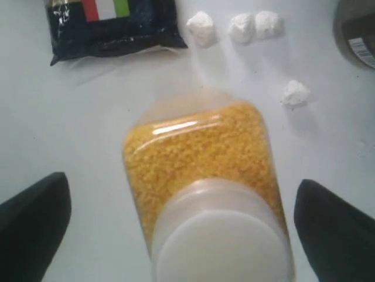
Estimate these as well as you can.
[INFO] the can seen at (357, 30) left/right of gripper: right
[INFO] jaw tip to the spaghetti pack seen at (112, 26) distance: 14 centimeters
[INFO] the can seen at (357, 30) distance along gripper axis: 10 centimeters
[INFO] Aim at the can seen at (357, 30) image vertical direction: up
